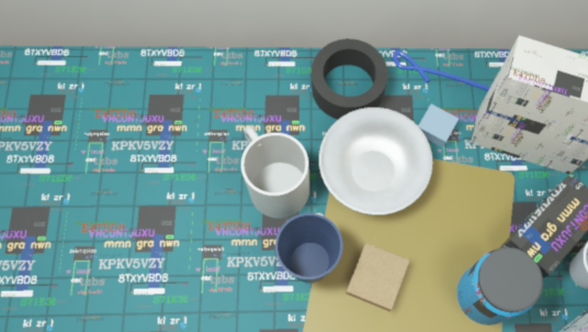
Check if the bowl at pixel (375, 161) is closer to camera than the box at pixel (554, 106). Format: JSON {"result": false}
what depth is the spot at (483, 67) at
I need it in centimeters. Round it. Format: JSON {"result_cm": 96}
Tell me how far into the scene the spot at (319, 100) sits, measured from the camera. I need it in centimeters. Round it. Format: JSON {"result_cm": 92}
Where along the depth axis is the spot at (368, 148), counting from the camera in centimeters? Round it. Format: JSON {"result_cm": 92}
